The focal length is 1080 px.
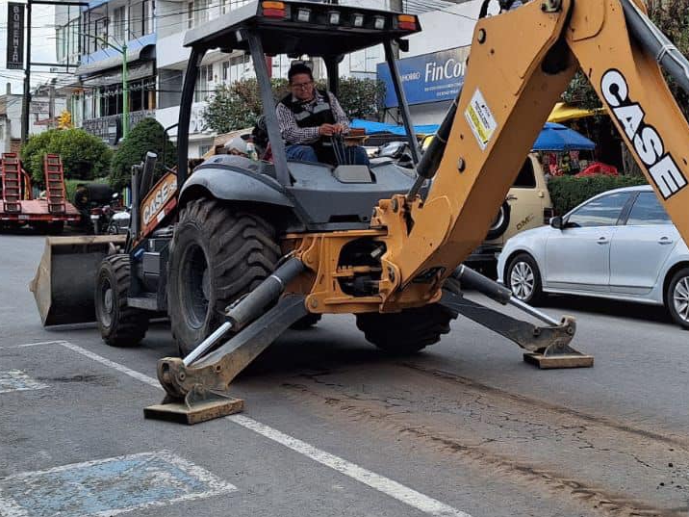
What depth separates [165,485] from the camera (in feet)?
19.3

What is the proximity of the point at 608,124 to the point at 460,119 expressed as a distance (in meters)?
19.4

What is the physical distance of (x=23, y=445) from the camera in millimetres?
6961

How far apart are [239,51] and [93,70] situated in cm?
5254

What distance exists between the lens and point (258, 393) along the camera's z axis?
26.2 feet

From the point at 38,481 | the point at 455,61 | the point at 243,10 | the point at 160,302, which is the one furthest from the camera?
the point at 455,61

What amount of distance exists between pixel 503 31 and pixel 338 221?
2357 millimetres

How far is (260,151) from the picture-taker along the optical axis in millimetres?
8793

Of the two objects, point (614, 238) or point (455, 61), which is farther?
point (455, 61)

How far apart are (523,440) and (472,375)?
199 cm

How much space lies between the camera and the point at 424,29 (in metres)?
31.2

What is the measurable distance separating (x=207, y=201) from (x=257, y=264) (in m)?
0.84

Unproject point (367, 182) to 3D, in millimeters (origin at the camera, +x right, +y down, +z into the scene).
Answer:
(178, -590, 8390)

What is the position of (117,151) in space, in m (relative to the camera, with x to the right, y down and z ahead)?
(-8.10, -3.92, 40.25)

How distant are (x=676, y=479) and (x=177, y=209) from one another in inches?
201

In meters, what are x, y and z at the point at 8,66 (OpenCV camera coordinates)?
(-17.51, -10.15, 58.88)

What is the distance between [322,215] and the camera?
26.4 ft

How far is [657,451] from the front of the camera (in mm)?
6053

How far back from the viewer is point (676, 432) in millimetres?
6469

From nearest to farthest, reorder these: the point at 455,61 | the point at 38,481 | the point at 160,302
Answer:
the point at 38,481 < the point at 160,302 < the point at 455,61

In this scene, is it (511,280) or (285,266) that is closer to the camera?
(285,266)

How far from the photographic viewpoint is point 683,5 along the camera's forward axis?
19293mm

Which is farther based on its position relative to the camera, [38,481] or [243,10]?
[243,10]
